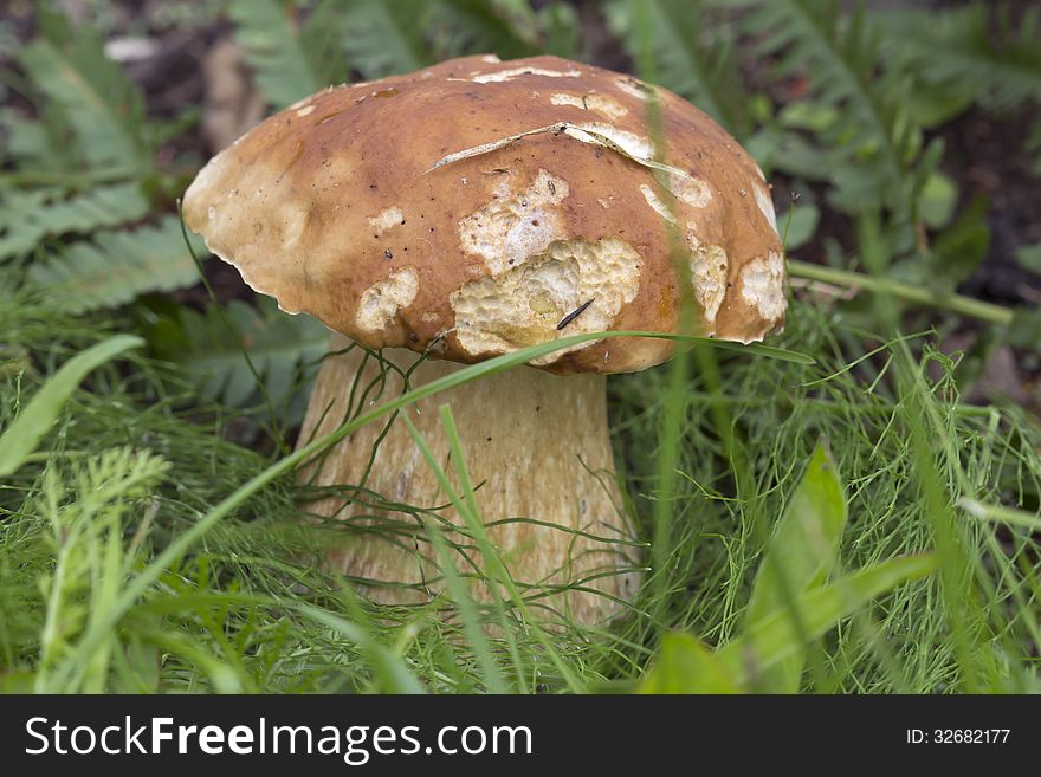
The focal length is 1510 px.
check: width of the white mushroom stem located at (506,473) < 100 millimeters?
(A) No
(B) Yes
B
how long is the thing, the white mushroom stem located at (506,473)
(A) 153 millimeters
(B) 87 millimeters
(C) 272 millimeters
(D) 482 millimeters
B
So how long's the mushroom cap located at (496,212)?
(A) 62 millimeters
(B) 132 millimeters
B
